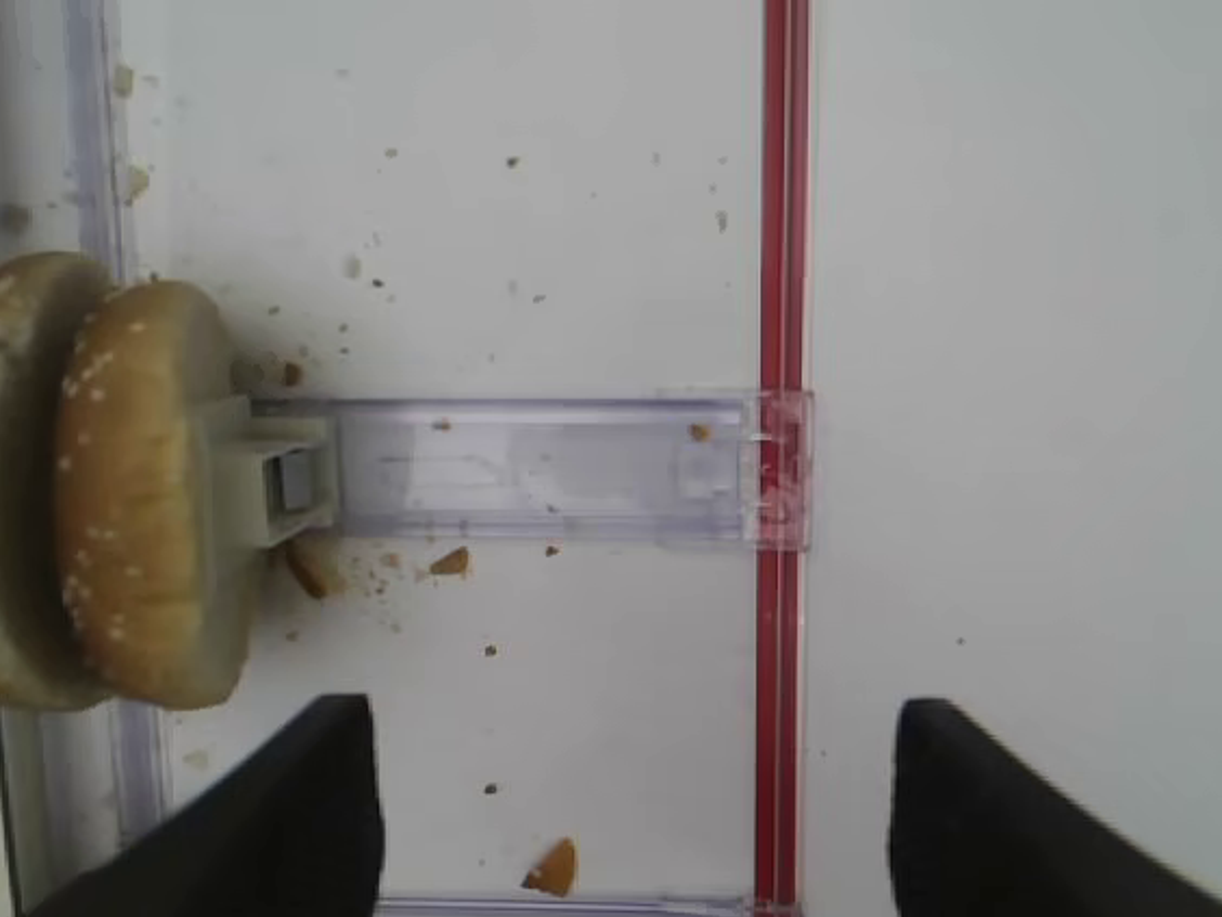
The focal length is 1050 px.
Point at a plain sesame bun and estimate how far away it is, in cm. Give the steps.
Position in the image: (9, 644)
Opposite edges: (23, 259), (23, 705)
Size in the image = 705 - 259 = 446 px
Actual size ≈ 8.1 cm
Depth = focal length · actual size / size in the image = 1050 · 8.1 / 446 = 19.1 cm
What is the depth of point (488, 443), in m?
0.260
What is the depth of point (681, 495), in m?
0.259
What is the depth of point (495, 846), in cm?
27.6
